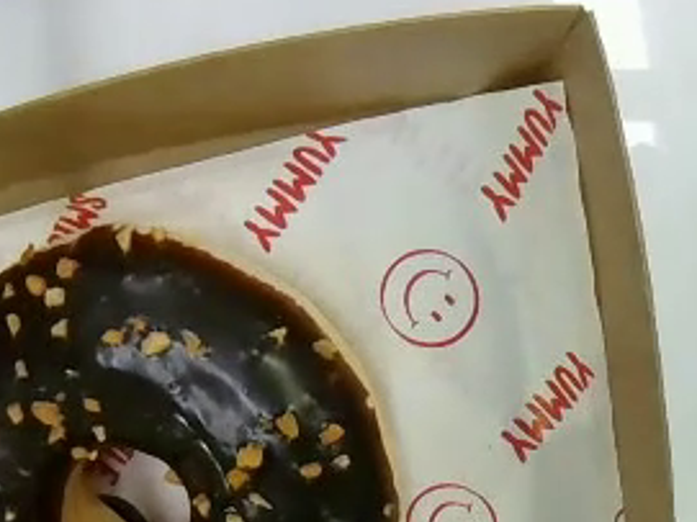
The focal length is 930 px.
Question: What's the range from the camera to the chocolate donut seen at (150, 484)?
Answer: approx. 16.4 cm

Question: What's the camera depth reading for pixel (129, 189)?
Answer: approx. 16.9 cm

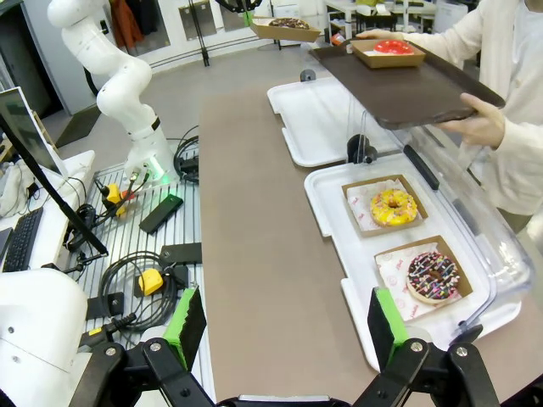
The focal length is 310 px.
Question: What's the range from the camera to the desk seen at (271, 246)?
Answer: approx. 59.8 cm

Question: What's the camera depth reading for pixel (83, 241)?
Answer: approx. 89.1 cm

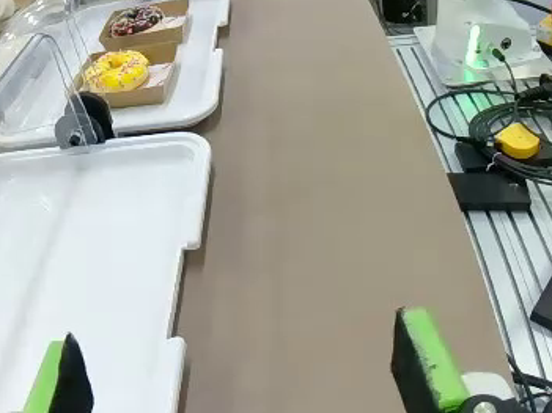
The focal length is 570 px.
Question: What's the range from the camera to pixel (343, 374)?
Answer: approx. 41.6 cm

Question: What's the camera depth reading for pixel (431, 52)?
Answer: approx. 103.0 cm

